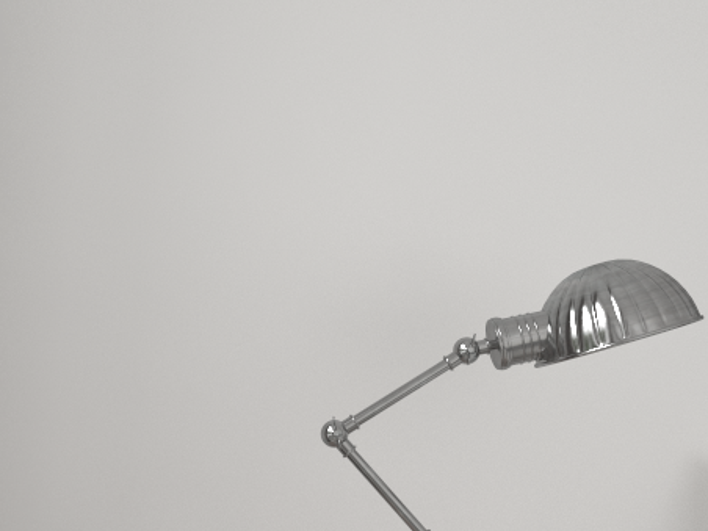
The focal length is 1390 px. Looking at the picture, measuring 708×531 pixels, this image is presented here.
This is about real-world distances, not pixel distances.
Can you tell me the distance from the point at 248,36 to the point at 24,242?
484mm

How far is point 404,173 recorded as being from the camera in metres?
2.28

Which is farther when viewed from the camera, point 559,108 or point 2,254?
point 559,108

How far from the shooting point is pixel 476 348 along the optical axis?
69.3 inches

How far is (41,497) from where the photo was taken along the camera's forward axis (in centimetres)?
210

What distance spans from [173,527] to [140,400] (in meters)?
0.20

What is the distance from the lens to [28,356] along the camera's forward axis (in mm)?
2119

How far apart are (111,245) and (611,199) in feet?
2.75

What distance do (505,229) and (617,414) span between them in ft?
1.20

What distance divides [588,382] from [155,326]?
72 cm

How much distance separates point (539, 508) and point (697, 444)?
306 mm

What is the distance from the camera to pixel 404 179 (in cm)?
228

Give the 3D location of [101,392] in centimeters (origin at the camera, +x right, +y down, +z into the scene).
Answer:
(-39, 20, 214)

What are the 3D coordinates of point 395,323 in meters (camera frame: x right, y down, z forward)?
(0.07, 0.09, 2.25)

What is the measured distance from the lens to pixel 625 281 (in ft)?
5.67

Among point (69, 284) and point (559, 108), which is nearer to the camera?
point (69, 284)

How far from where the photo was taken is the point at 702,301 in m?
2.37

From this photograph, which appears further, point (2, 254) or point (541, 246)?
point (541, 246)

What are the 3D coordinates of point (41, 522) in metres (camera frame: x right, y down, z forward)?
(-0.47, 0.39, 2.09)

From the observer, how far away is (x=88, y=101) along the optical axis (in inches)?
86.0

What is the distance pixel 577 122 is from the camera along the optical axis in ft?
7.75
